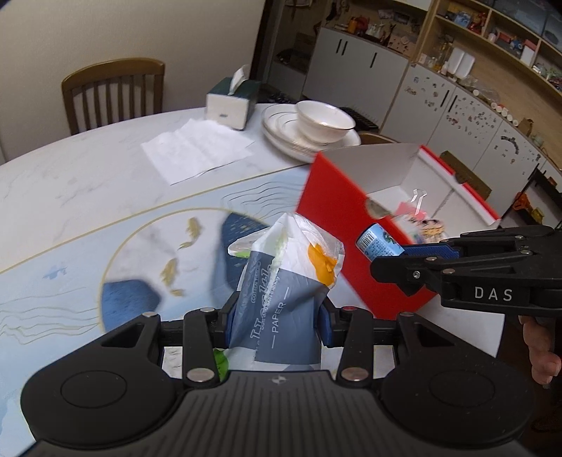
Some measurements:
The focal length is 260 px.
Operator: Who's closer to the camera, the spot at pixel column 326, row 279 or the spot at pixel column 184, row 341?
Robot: Pretty sure it's the spot at pixel column 184, row 341.
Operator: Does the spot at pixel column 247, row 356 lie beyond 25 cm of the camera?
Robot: No.
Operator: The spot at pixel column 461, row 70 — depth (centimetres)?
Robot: Roughly 136.1 cm from the viewpoint.
